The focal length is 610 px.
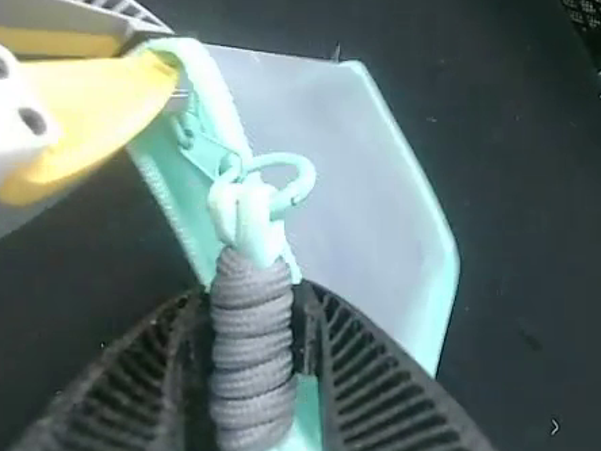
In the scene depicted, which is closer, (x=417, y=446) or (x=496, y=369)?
(x=417, y=446)

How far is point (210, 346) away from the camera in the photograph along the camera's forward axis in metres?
0.124

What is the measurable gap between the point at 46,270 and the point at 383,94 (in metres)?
0.207

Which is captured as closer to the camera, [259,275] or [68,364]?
[259,275]

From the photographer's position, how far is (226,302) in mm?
123

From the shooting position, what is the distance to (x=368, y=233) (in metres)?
0.313

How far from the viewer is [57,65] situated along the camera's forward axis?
13.3cm

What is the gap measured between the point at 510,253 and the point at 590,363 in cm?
7.9

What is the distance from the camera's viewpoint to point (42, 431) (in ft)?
0.293

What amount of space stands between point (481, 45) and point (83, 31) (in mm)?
305

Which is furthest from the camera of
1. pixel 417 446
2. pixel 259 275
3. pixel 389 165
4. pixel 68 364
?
pixel 389 165

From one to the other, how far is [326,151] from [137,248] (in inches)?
4.14

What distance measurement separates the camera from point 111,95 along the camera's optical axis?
0.137 m

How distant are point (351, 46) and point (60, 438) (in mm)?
311

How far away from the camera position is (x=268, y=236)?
12.4cm

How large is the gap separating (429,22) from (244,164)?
285mm

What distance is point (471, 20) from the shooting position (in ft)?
1.307

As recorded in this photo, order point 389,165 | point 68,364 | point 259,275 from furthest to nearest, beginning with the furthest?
point 389,165 > point 68,364 > point 259,275

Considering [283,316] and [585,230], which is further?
[585,230]

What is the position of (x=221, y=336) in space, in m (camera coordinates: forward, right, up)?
(0.123, -0.016, -0.022)

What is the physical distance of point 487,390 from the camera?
1.099ft

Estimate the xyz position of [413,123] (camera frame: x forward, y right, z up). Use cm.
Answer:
(36.2, 6.7, 6.0)

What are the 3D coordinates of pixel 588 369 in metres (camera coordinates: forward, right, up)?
(0.361, 0.168, -0.084)
